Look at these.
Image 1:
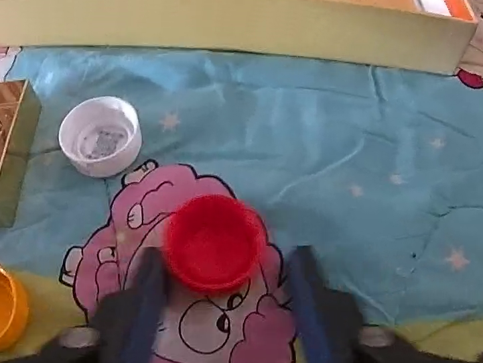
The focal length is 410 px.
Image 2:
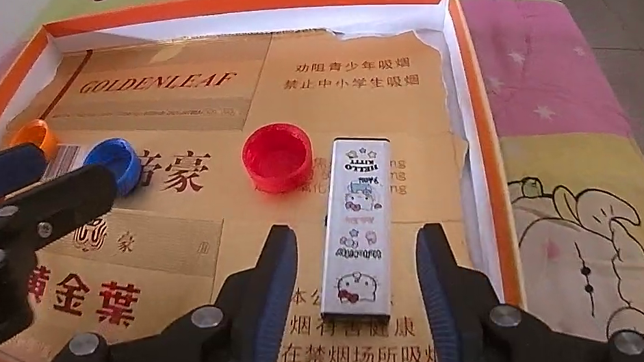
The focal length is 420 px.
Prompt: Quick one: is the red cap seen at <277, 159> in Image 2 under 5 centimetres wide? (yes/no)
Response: yes

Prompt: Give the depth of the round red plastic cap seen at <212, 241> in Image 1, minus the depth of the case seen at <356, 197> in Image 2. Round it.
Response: -4 centimetres

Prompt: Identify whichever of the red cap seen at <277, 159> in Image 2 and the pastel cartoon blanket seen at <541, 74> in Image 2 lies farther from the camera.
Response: the pastel cartoon blanket

